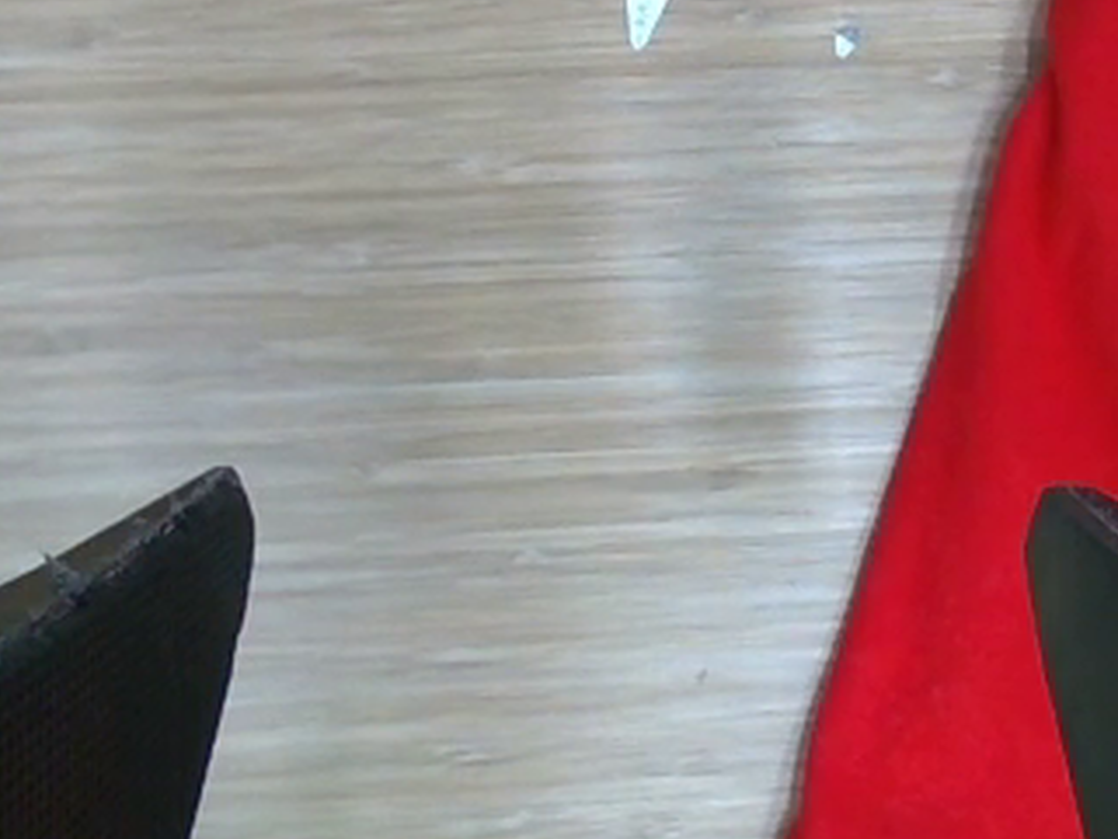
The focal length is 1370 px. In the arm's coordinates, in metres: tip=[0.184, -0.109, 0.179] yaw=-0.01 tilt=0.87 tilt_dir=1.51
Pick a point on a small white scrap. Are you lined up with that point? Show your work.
Small white scrap: at (646, 1)
Where the gripper would land if it went straight down: (620, 423)
Gap right in the picture: about 0.006 m
Gap up in the picture: about 0.097 m
Picture right, in the arm's axes = (cos(yaw), sin(yaw)) = (cos(-0.01), sin(-0.01)) = (1.000, -0.010)
Picture up, in the arm's axes = (-sin(yaw), cos(yaw)) = (0.010, 1.000)
Move = gap right * picture right + gap up * picture up = 0.006 * (1.000, -0.010) + 0.097 * (0.010, 1.000) = (0.007, 0.097) m
New position = tip + move = (0.184, -0.109) + (0.007, 0.097) = (0.191, -0.012) m
Length of the move = sqrt(0.007^2 + 0.097^2) = 0.097 m
Lined up (within 0.02 m)? 0.097 >= 0.02, so no
